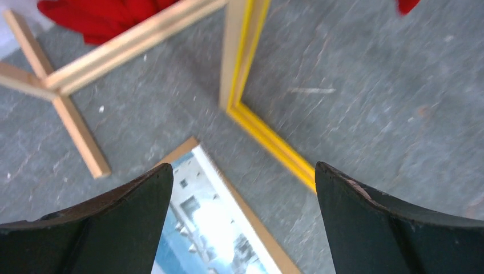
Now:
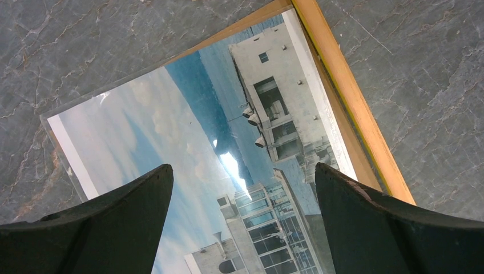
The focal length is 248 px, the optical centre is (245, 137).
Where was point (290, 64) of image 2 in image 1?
[203, 185]
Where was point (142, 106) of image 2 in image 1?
hidden
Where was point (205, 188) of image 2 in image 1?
out of view
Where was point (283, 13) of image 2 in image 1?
[193, 150]
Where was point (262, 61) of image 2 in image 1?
[183, 186]
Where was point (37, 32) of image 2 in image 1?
out of view
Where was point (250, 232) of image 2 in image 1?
out of view
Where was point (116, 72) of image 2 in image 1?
hidden
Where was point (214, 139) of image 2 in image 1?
hidden
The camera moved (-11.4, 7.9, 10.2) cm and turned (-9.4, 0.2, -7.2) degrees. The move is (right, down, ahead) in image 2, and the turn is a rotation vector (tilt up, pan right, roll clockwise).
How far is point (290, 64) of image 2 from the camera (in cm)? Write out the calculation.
In image 1: (203, 185)
Lens distortion: small
Without the rotation = (203, 185) rotated by (9.4, -0.2, 7.2) degrees = (200, 138)
Shift in x = 200 - 290 = -90 px
Pixels from centre = 200 - 245 = -45 px
Depth = (focal length · move right - pixels from centre · move ahead) / shift = (248 · (-11.4) - (-45) · 10.2) / (-90) = (-2827.2 - (-459)) / (-90) = -2368.2 / (-90) = 26.3 cm
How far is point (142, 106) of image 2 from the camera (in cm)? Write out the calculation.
In image 1: hidden, so can't triangulate
Depth ≈ 27.4 cm
